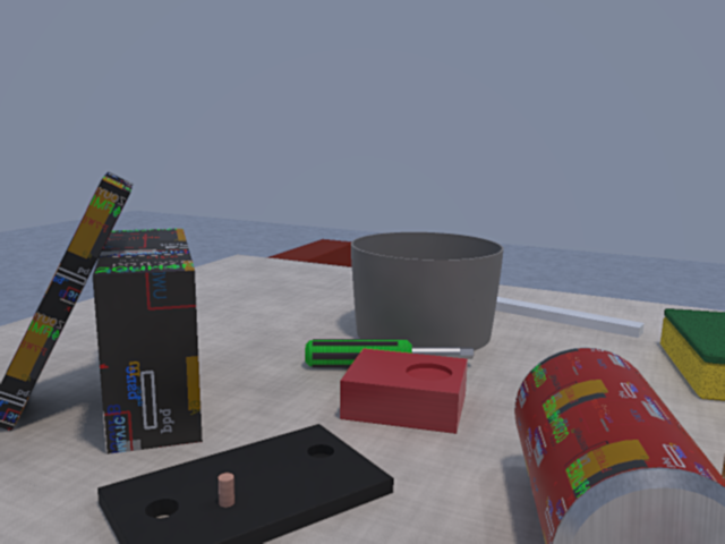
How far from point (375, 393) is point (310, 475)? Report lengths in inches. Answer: 3.1 inches.
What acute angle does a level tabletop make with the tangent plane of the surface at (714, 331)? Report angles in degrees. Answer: 0°.
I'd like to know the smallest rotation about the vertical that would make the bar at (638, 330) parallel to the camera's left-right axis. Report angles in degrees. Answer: 36°.
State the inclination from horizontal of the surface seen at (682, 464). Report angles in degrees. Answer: 11°.
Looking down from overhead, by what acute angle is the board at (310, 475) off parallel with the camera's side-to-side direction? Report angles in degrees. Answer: 35°.
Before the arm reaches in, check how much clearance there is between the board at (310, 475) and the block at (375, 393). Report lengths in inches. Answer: 0.9 inches.
